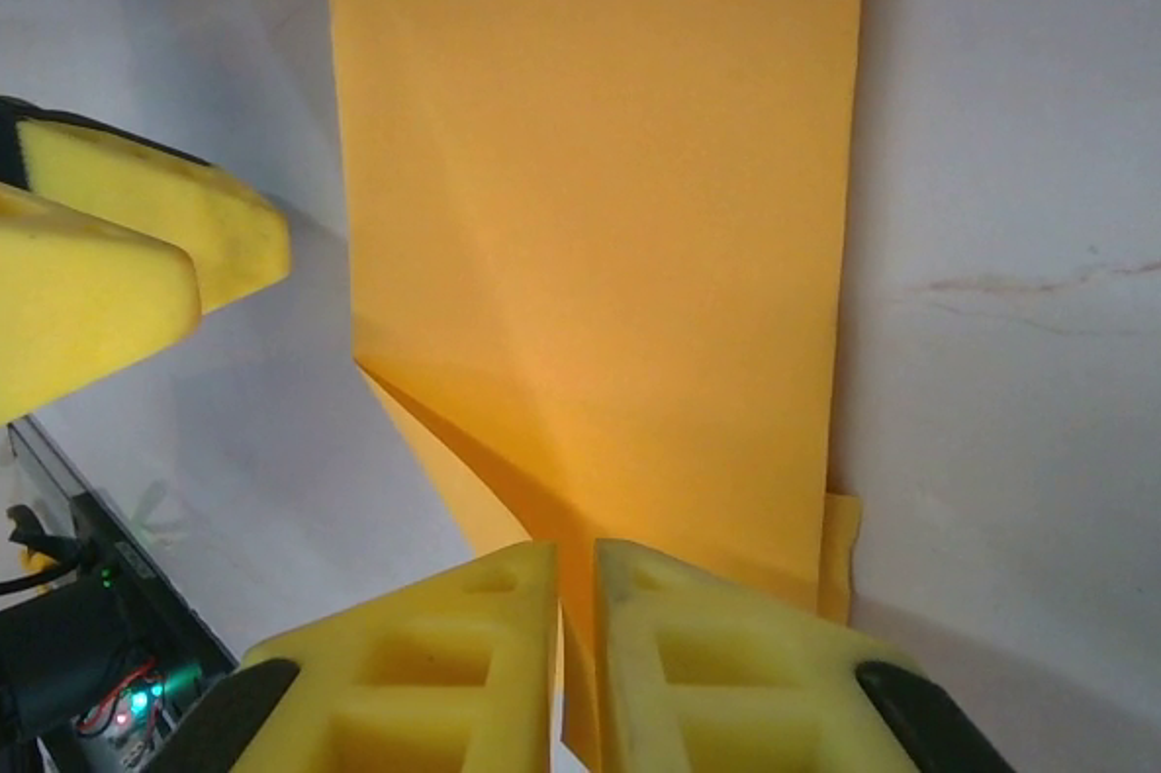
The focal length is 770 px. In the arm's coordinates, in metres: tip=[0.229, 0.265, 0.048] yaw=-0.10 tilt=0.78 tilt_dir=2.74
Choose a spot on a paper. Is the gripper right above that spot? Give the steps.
Paper: at (598, 30)
Spot straight below the gripper: (714, 492)
Error right in the image ≈ -0.024 m
Error up in the image ≈ 0.067 m
Image right, in the arm's axes = (cos(yaw), sin(yaw)) = (cos(-0.10), sin(-0.10)) = (0.995, -0.100)
Image up, in the arm's axes = (-sin(yaw), cos(yaw)) = (0.100, 0.995)
Move = error right × image right + error up × image up = -0.024 × (0.995, -0.100) + 0.067 × (0.100, 0.995) = (-0.017, 0.069) m
Goal = tip + move = (0.229, 0.265) + (-0.017, 0.069) = (0.212, 0.334) m
Length of the move = √((-0.017)² + 0.069²) = 0.071 m
Lined up (within 0.02 m)? 0.071 ≥ 0.02, so no
